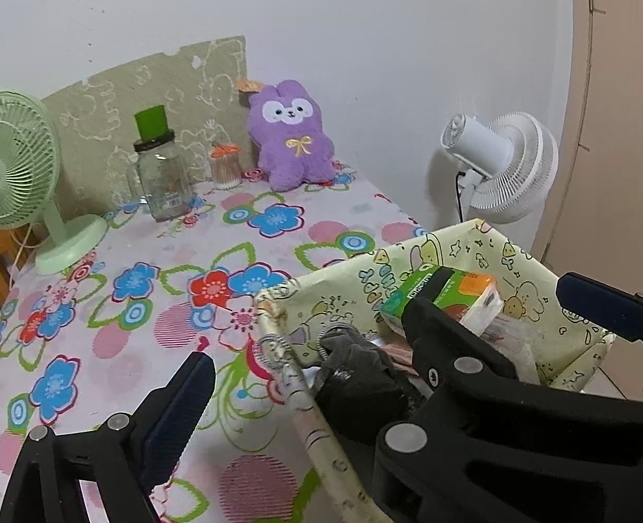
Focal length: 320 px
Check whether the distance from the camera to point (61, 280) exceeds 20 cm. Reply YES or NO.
YES

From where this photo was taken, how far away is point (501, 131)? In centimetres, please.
roughly 63.6 cm

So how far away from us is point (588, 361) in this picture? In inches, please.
roughly 5.0 in

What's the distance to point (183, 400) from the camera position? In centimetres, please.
roughly 8.5 cm

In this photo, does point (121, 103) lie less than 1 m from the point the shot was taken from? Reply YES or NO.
YES

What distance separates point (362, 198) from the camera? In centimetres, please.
roughly 49.5 cm

